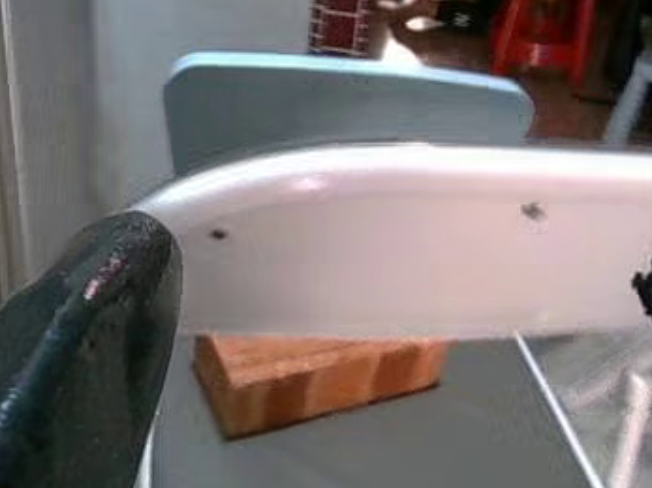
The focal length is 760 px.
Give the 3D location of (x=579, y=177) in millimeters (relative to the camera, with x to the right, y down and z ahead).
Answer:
(117, -31, 344)

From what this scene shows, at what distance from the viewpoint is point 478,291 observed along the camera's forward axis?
0.419 metres

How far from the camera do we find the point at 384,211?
1.119 ft

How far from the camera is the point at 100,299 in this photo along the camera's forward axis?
0.253ft

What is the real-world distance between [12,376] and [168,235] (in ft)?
0.112

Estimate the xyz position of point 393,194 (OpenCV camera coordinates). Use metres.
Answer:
(0.030, -0.022, 0.332)

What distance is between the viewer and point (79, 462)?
7.1 cm

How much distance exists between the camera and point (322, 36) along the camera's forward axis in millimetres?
1040

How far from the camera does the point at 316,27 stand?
40.63 inches

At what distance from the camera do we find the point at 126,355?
0.081 metres

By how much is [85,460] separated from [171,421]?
24.16 inches

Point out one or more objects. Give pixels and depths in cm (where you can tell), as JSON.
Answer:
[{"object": "orange-brown block", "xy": [310, 372], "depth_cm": 64.3}, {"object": "white folding chair", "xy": [465, 350]}]

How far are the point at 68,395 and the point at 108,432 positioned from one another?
0.033 feet

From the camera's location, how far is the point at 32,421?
0.208ft

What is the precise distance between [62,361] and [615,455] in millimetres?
664
